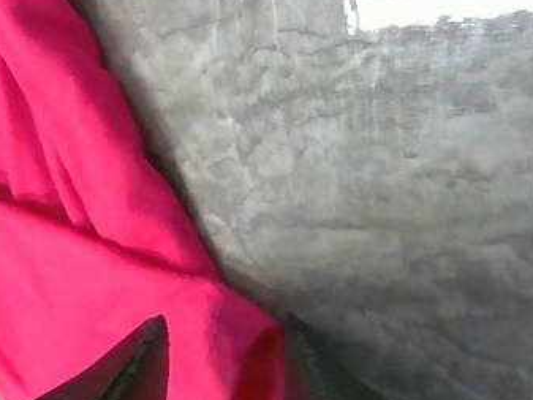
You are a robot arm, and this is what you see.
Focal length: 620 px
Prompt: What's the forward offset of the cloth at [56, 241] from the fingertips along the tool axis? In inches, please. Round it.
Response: 2

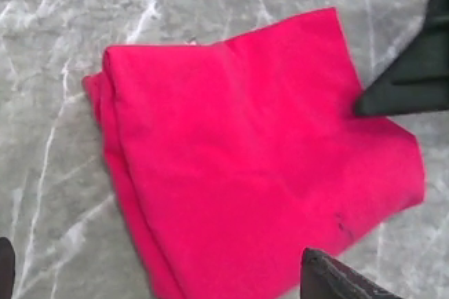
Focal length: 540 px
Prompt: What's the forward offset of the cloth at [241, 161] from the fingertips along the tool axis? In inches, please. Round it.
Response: 7

